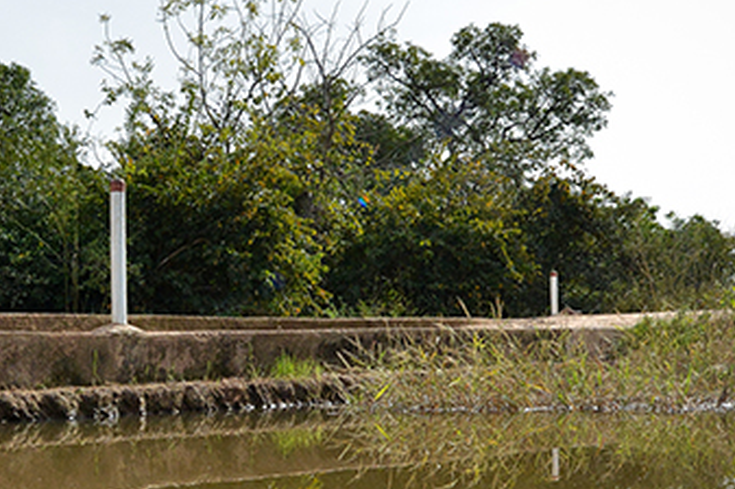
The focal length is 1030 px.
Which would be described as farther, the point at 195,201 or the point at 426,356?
the point at 195,201

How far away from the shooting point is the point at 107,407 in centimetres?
476

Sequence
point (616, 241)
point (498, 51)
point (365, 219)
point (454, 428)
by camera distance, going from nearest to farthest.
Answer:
1. point (454, 428)
2. point (365, 219)
3. point (616, 241)
4. point (498, 51)

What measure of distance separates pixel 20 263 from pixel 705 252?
1081 cm

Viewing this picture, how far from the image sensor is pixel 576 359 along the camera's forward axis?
18.5 ft

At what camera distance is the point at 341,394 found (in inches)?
224

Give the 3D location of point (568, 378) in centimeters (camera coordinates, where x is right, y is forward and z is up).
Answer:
(98, 541, -68)

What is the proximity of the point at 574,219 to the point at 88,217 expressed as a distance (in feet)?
27.2

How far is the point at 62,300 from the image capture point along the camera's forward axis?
8180 millimetres

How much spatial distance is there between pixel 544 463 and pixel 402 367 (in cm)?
257

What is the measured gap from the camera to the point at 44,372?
15.8ft

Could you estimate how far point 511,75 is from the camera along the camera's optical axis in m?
28.3

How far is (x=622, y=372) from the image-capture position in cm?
554

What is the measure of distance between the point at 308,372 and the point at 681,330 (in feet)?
7.44

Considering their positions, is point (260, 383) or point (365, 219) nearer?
point (260, 383)

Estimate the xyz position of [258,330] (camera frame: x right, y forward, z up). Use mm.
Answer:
(-648, 6171, -511)

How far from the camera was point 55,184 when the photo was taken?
27.1 ft

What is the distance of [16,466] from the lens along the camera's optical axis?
2.97 metres

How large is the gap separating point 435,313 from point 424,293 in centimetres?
27

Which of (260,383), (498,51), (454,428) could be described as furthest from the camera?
(498,51)

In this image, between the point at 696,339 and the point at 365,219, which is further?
the point at 365,219

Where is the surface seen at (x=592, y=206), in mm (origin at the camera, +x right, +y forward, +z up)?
(2904, 14772, 454)

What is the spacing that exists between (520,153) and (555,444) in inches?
848
